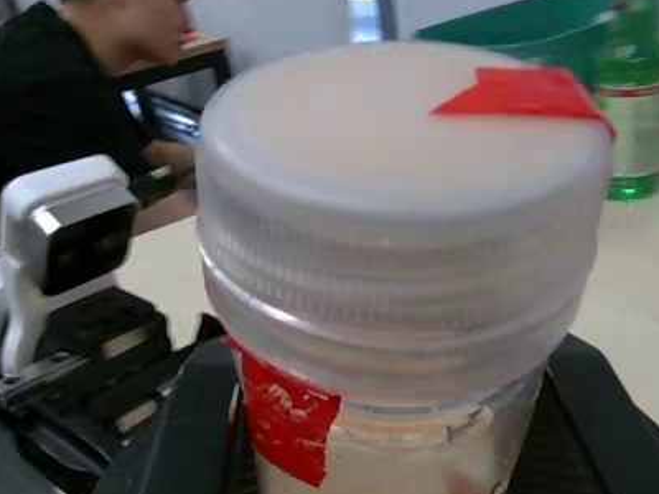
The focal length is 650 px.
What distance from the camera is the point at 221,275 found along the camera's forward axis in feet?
0.20

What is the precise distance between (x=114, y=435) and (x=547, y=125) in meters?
0.20

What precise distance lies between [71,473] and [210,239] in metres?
0.18

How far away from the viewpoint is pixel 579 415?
0.211 ft

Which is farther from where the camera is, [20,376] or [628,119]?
[628,119]

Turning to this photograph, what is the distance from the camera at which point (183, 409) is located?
0.211ft

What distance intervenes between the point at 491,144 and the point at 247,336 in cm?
2.9

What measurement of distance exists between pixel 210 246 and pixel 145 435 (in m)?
0.02

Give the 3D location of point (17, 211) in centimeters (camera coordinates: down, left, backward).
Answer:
(-1.2, 10.9, -22.4)

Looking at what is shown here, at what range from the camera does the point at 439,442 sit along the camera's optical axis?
63 millimetres

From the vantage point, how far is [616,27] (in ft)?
1.76

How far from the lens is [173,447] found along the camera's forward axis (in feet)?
0.20

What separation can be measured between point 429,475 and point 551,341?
0.061 ft

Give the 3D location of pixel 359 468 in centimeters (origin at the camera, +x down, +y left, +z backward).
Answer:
(2.2, -0.3, -6.4)

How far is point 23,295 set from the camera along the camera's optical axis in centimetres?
24.5

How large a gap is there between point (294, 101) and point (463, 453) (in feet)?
0.13

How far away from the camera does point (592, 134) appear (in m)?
0.06

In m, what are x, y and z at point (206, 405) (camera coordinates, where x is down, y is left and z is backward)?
(0.016, 0.012, -0.065)

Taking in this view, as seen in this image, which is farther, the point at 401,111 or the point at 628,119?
the point at 628,119

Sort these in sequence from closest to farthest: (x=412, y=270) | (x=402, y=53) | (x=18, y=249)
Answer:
(x=412, y=270) → (x=402, y=53) → (x=18, y=249)

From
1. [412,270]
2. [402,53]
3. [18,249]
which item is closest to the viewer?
[412,270]

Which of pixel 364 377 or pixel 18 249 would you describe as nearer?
pixel 364 377

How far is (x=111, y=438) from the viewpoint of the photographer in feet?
0.70
